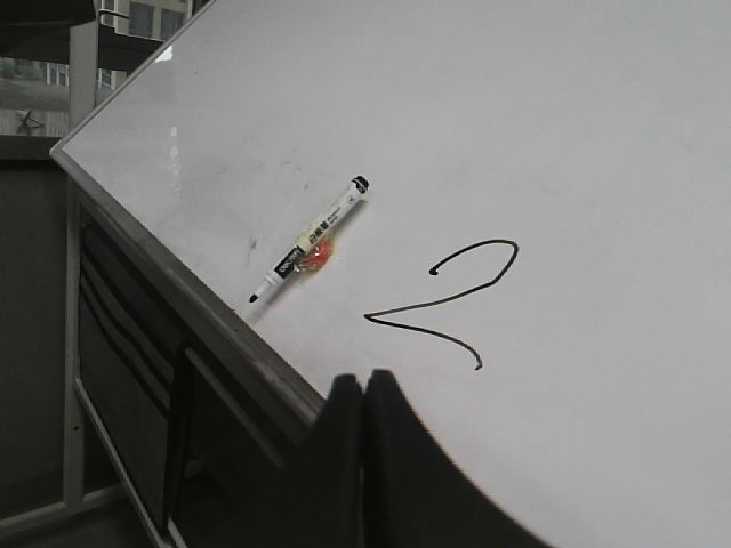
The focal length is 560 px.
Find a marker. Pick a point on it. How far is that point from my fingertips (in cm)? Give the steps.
Where the fingertips would meet: at (373, 413), depth: about 11.7 cm
Marker: at (356, 188), depth: about 46.1 cm
Ahead = object depth - fingertip depth = 46.1 - 11.7 = 34.4 cm
Right of the fingertips: about -1.1 cm
Down from the fingertips: about -9.2 cm
Distance = sqrt(ahead^2 + right^2 + down^2) = sqrt(34.4^2 + (-1.1)^2 + (-9.2)^2) = 35.6 cm
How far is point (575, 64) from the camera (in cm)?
45.2
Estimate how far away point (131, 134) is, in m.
0.777
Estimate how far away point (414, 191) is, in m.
0.461
